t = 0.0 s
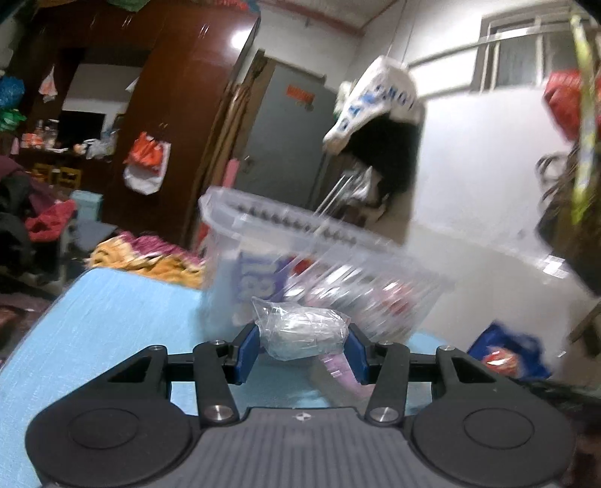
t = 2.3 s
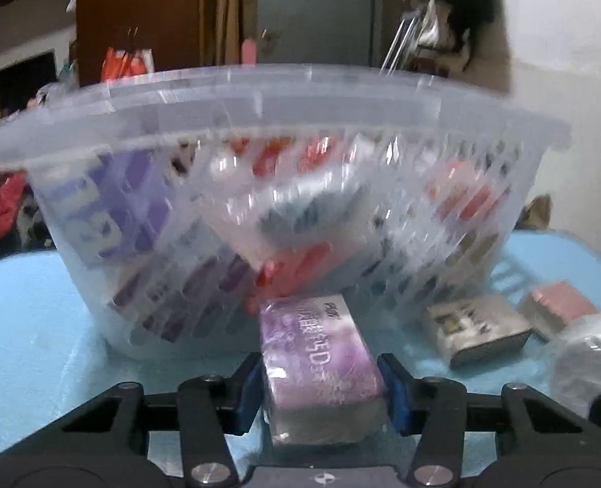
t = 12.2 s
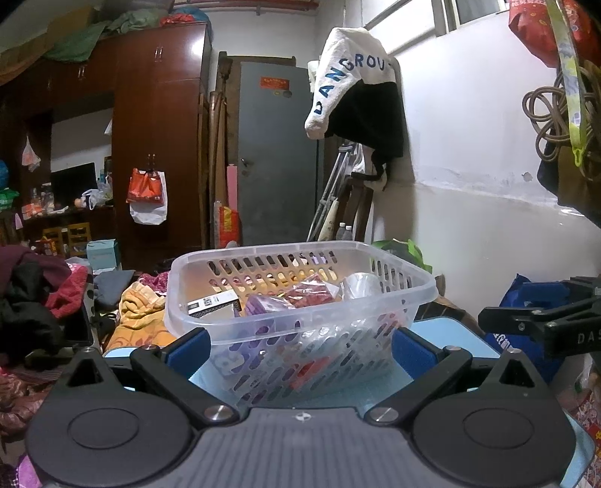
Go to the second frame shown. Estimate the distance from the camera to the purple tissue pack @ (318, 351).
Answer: 14 cm.
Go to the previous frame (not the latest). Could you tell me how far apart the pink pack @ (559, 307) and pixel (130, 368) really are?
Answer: 25 cm.
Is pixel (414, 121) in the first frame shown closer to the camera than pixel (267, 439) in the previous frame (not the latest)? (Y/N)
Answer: N.
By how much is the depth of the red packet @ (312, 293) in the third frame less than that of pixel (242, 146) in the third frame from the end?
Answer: 204 cm.
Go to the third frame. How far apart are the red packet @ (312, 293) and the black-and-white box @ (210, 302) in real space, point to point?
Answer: 11 cm.
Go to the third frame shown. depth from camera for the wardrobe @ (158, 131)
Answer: 184 cm.
